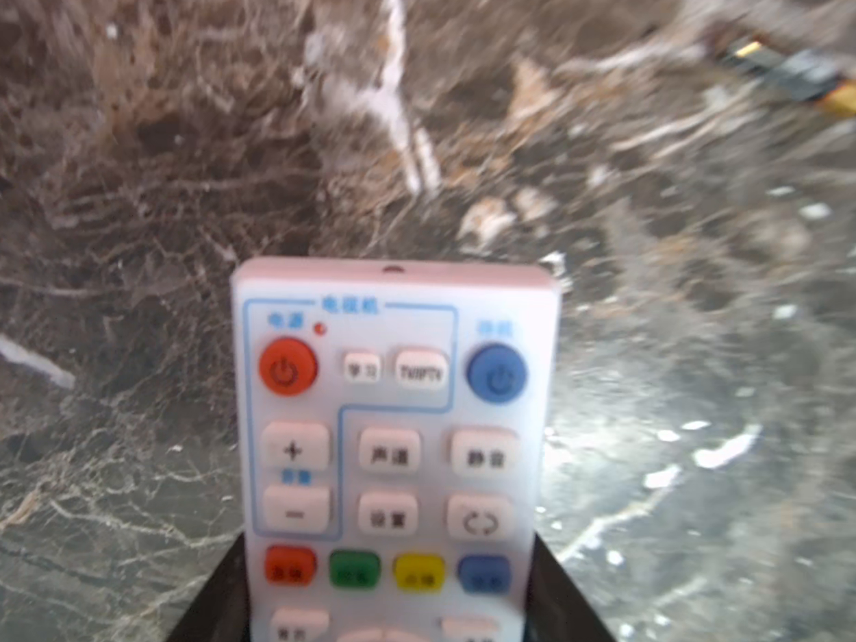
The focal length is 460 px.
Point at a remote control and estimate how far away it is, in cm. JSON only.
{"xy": [394, 362], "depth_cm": 6.8}
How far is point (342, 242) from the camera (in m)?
0.130
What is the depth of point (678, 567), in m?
0.149
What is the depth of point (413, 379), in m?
0.068
